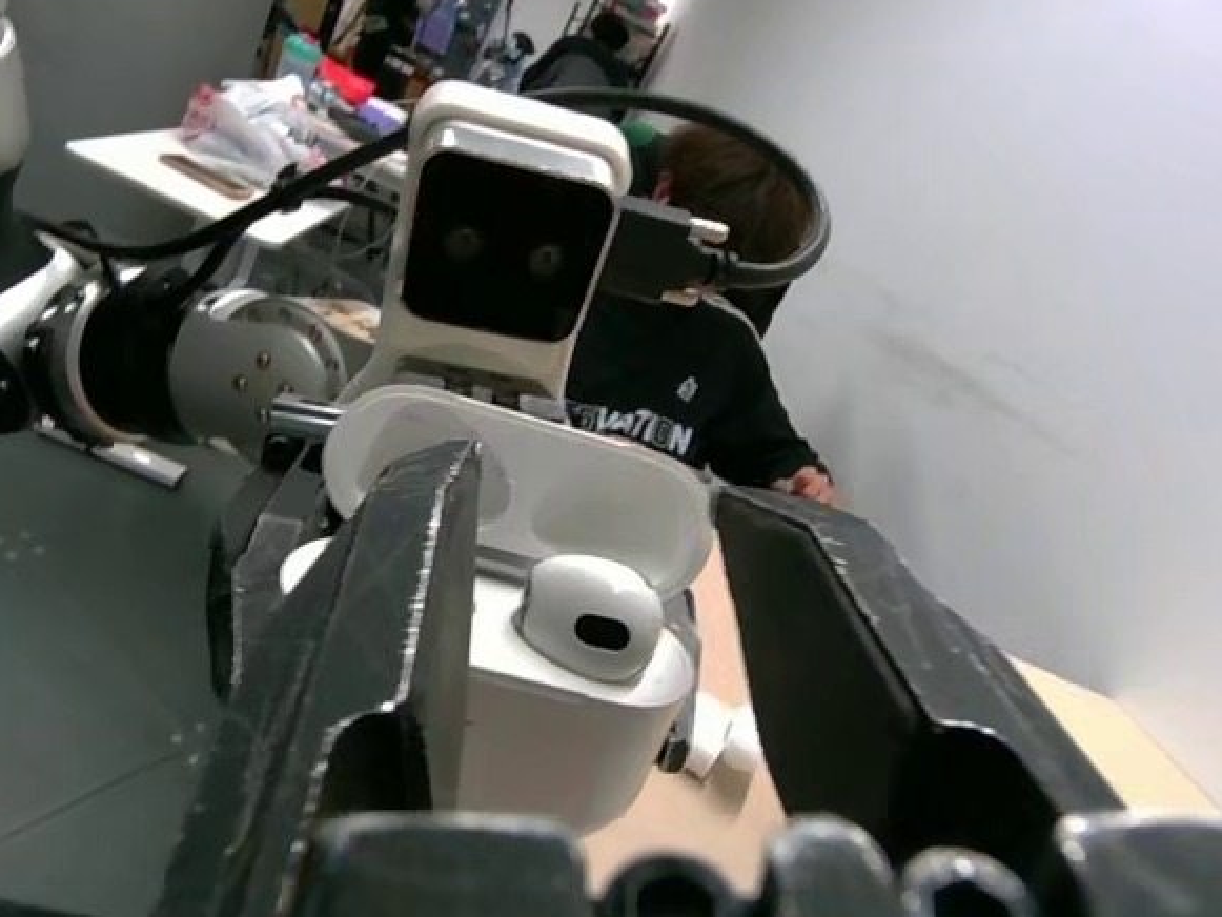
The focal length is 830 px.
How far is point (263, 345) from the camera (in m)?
0.264
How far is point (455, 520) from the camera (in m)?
0.079
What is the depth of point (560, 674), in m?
0.108
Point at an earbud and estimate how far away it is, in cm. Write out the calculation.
Location: (589, 615)
Edges: (527, 595), (659, 638)
Size in pixels = √((659 − 527)² + (638 − 595)²) = 139 px
True size ≈ 1.8 cm
Distance from the camera = focal length × true size / size in pixels = 830 × 1.8 / 139 = 10.7 cm
